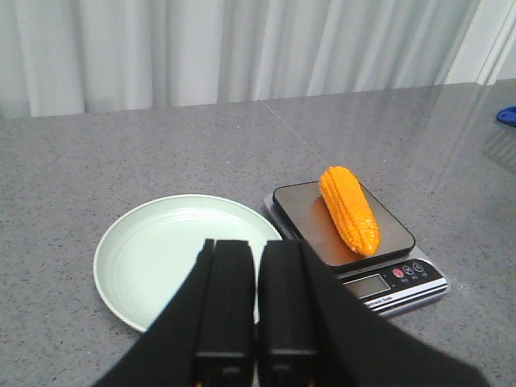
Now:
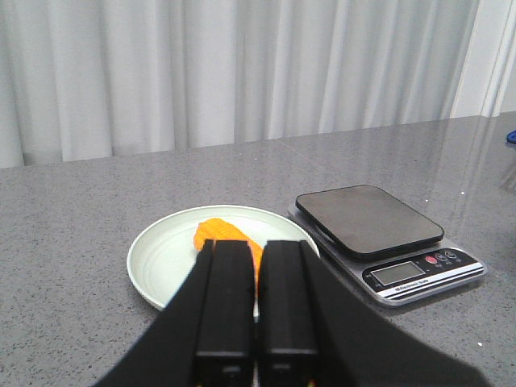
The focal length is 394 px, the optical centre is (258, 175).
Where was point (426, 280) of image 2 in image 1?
[390, 297]
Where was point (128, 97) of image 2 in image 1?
[102, 50]
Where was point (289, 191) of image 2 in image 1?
[268, 172]
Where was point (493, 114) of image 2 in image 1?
[489, 82]
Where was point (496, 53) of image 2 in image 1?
[503, 19]
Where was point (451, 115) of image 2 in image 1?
[447, 80]
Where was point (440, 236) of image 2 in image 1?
[411, 247]
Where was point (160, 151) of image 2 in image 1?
[136, 110]
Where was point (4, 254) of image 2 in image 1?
out of view
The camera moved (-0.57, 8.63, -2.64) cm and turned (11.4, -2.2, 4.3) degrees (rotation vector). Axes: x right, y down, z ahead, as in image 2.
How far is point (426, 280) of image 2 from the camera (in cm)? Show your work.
Match in image 1: (390, 297)
Lens distortion: small
With the camera's turn undone = (390, 297) rotated by (-11.4, 2.2, -4.3) degrees = (432, 380)
Shift in y = 380 - 280 = 100 px
Pixels from centre = 380 - 175 = 205 px
Depth = (focal length * move down - pixels from centre * move ahead) / shift = (394 * 8.63 - 205 * (-2.64)) / 100 = (3400.22 - (-541.2)) / 100 = 3941.42 / 100 = 39.4 cm
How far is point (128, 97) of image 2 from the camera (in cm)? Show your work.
Match in image 1: (102, 50)
Lens distortion: small
With the camera's turn undone = (102, 50) rotated by (-11.4, 2.2, -4.3) degrees = (119, 144)
Shift in y = 144 - 97 = 47 px
Pixels from centre = 144 - 175 = -31 px
Depth = (focal length * move down - pixels from centre * move ahead) / shift = (394 * 8.63 - (-31) * (-2.64)) / 47 = (3400.22 - 81.84) / 47 = 3318.38 / 47 = 70.6 cm
